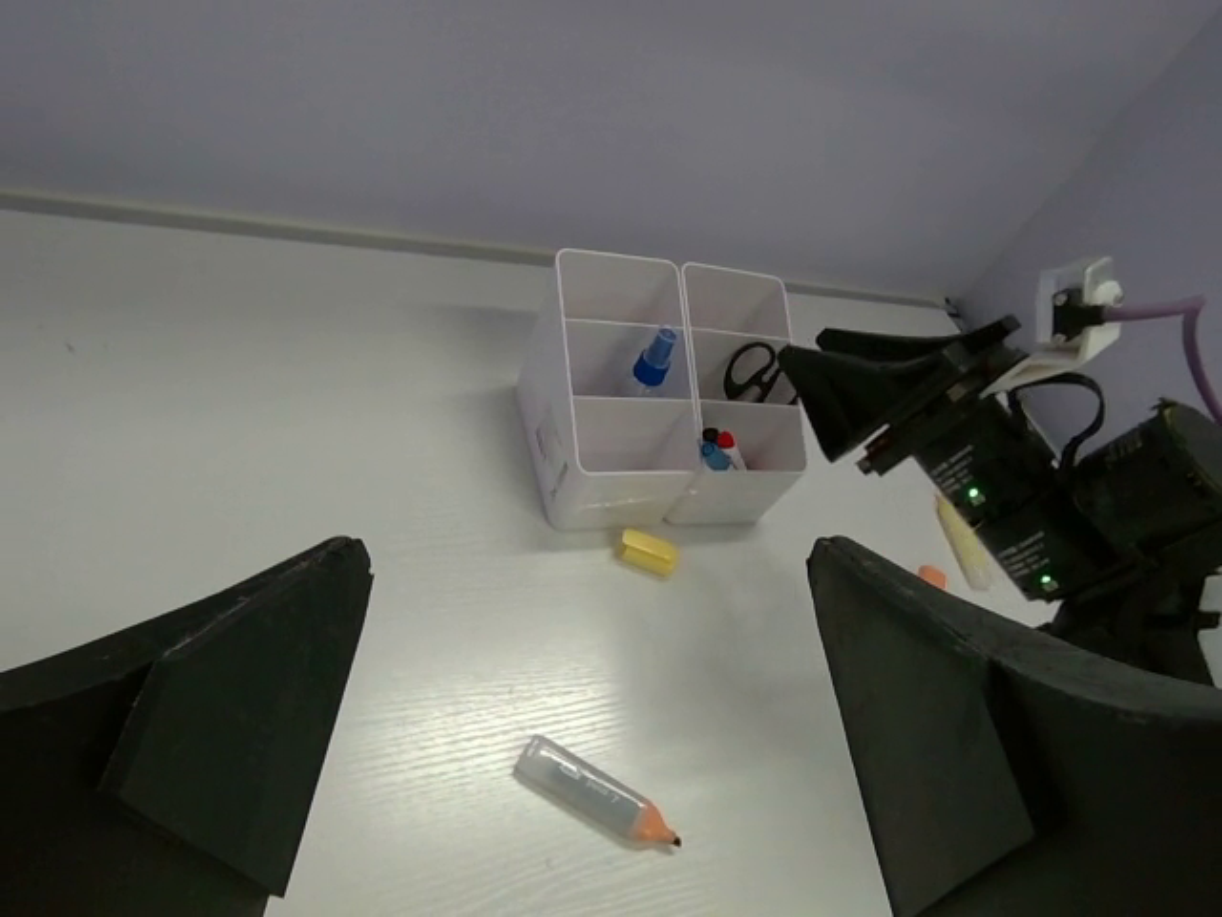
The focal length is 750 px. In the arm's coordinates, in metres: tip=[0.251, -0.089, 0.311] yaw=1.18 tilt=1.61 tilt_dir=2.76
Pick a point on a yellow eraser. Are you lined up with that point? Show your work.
Yellow eraser: at (646, 553)
Going straight down, the gripper lands at: (400, 886)
Gap right in the image ≈ 0.129 m
Gap up in the image ≈ 0.213 m
Image right, in the arm's axes = (cos(yaw), sin(yaw)) = (cos(1.18), sin(1.18)) = (0.381, 0.925)
Image up, in the arm's axes = (-sin(yaw), cos(yaw)) = (-0.925, 0.381)
Move = gap right × image right + gap up × image up = 0.129 × (0.381, 0.925) + 0.213 × (-0.925, 0.381) = (-0.148, 0.200) m
Goal = tip + move = (0.251, -0.089) + (-0.148, 0.200) = (0.103, 0.111) m
Length of the move = √((-0.148)² + 0.200²) = 0.249 m
Lined up (within 0.02 m)? 0.249 ≥ 0.02, so no
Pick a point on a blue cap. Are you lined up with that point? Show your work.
Blue cap: at (652, 367)
Going straight down, the gripper lands at: (400, 886)
Gap right in the image ≈ 0.101 m
Gap up in the image ≈ 0.297 m
Image right, in the arm's axes = (cos(yaw), sin(yaw)) = (cos(1.18), sin(1.18)) = (0.381, 0.925)
Image up, in the arm's axes = (-sin(yaw), cos(yaw)) = (-0.925, 0.381)
Move = gap right × image right + gap up × image up = 0.101 × (0.381, 0.925) + 0.297 × (-0.925, 0.381) = (-0.236, 0.207) m
Goal = tip + move = (0.251, -0.089) + (-0.236, 0.207) = (0.015, 0.118) m
Length of the move = √((-0.236)² + 0.207²) = 0.314 m
Lined up (within 0.02 m)? 0.314 ≥ 0.02, so no
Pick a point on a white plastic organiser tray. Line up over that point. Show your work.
White plastic organiser tray: at (613, 449)
Going straight down, the gripper lands at: (400, 886)
Gap right in the image ≈ 0.095 m
Gap up in the image ≈ 0.276 m
Image right, in the arm's axes = (cos(yaw), sin(yaw)) = (cos(1.18), sin(1.18)) = (0.381, 0.925)
Image up, in the arm's axes = (-sin(yaw), cos(yaw)) = (-0.925, 0.381)
Move = gap right × image right + gap up × image up = 0.095 × (0.381, 0.925) + 0.276 × (-0.925, 0.381) = (-0.219, 0.193) m
Goal = tip + move = (0.251, -0.089) + (-0.219, 0.193) = (0.032, 0.104) m
Length of the move = √((-0.219)² + 0.193²) = 0.292 m
Lined up before the move (within 0.02 m)? 0.292 ≥ 0.02, so no
